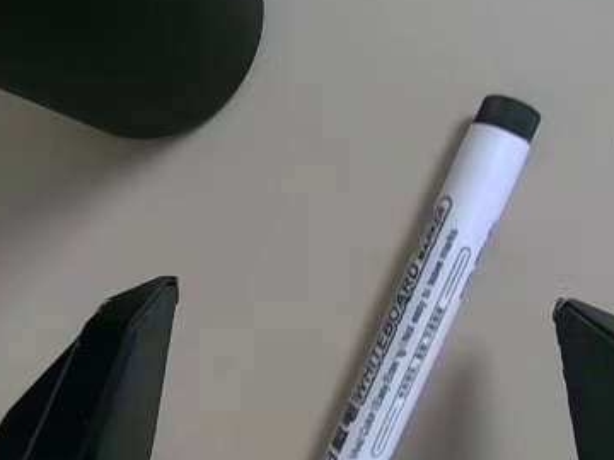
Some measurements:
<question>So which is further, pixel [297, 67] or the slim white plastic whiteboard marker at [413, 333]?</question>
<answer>Pixel [297, 67]</answer>
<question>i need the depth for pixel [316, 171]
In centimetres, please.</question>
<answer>16.5 cm</answer>
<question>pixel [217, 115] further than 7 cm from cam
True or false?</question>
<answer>True</answer>
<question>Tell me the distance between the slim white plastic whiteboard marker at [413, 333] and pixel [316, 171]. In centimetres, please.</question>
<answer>4.7 cm</answer>
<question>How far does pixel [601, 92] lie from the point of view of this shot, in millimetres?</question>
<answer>152 mm</answer>
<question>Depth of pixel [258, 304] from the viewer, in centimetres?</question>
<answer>16.2 cm</answer>
